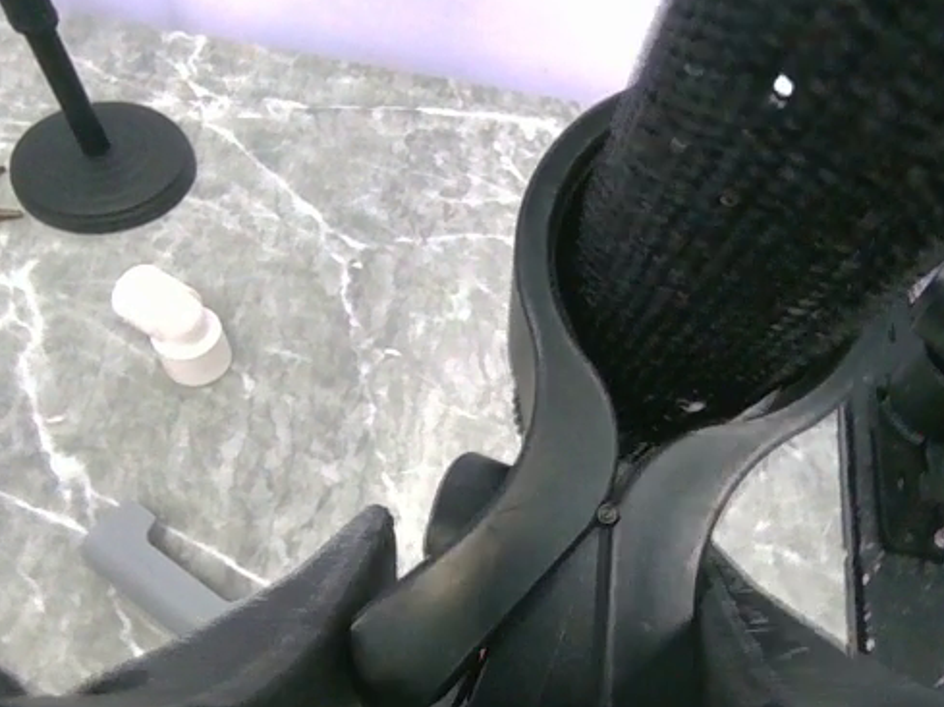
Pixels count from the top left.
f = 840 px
- The small white plastic fitting or the black plastic clip: which one is nearer the camera?
- The black plastic clip
- I'd like the real length of the small white plastic fitting, please.
- 7.3 cm
- 6 cm wide hole, the small white plastic fitting pass or not
Answer yes or no.
- Yes
- How much is the distance from the small white plastic fitting at (176, 323) to the black plastic clip at (583, 549)?
- 40.8 cm
